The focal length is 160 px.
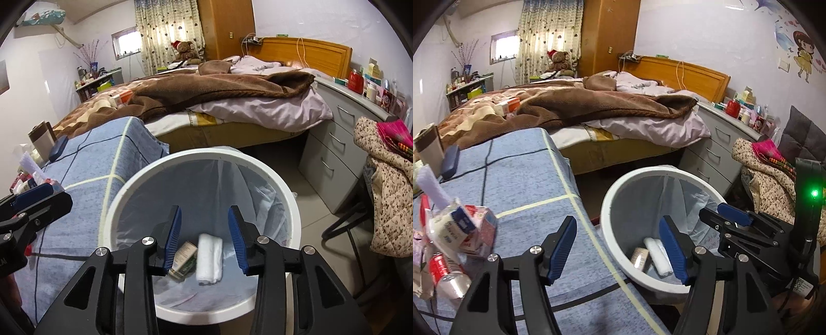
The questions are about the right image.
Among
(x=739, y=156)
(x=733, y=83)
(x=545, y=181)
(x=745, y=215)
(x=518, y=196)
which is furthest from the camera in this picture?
(x=733, y=83)

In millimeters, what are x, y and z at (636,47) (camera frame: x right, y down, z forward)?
(256, -1710, 1560)

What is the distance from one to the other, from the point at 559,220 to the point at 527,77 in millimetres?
2586

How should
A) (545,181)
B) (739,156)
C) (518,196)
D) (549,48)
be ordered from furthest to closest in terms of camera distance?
(549,48) > (739,156) > (545,181) > (518,196)

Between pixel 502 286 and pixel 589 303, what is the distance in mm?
120

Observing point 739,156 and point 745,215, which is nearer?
point 745,215

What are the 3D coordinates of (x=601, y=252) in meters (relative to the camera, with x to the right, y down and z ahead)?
(-0.019, 0.092, 0.179)

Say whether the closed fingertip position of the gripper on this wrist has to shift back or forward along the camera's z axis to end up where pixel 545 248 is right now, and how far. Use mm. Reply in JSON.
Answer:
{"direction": "back", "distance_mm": 58}

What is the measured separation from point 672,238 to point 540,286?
0.242 ft

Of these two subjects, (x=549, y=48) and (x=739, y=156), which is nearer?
(x=739, y=156)

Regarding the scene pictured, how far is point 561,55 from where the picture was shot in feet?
5.827

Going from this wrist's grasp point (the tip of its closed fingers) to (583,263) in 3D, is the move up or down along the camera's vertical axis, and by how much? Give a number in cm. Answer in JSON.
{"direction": "down", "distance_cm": 6.7}

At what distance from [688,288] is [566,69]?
2.699 meters

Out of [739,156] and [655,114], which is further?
[655,114]

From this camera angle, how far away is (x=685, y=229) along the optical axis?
34.3cm

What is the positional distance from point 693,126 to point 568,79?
1425 mm

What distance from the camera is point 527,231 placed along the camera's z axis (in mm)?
184

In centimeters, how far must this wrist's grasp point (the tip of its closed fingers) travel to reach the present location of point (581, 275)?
9.0

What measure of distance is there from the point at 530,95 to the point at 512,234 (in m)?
0.923

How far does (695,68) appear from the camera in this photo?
959mm

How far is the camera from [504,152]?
0.306 meters

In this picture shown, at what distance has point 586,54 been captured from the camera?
5.516 feet

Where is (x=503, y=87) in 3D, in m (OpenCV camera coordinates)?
(-1.769, -1.407, 1.695)

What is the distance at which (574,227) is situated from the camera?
106 mm

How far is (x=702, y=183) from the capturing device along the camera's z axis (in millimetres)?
289

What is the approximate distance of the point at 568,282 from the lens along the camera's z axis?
0.145 meters

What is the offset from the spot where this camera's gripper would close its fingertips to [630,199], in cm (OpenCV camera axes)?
(2.4, 0.5, 16.2)
